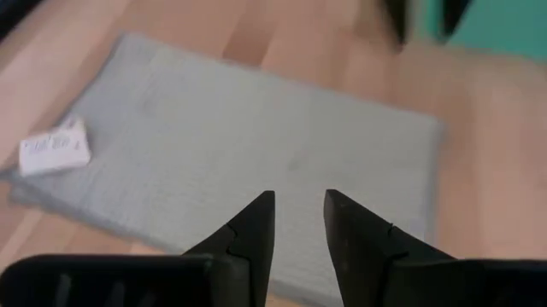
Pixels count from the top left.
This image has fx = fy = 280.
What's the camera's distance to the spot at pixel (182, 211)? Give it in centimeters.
22.8 cm, roughly.
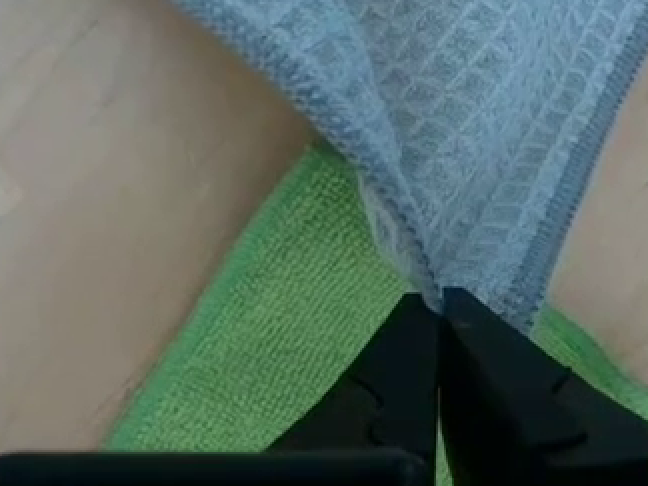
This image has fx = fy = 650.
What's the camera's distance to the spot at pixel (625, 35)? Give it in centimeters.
16.1 cm, roughly.
